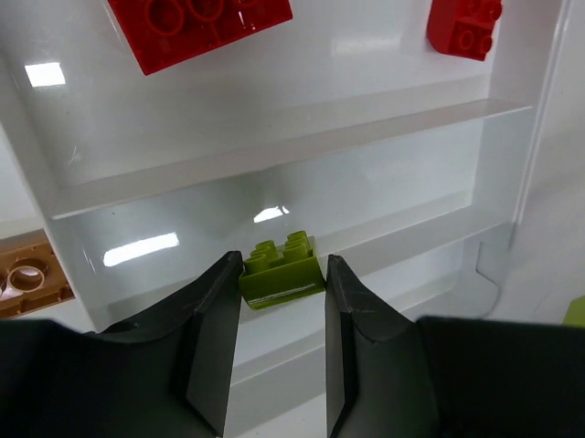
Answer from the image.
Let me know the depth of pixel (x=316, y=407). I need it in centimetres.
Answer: 30 cm
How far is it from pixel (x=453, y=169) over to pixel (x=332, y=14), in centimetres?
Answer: 14 cm
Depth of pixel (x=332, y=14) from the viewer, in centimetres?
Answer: 17 cm
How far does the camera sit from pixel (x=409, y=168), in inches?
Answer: 9 in
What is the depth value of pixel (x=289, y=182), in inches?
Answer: 8 in
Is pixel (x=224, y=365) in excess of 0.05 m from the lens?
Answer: yes
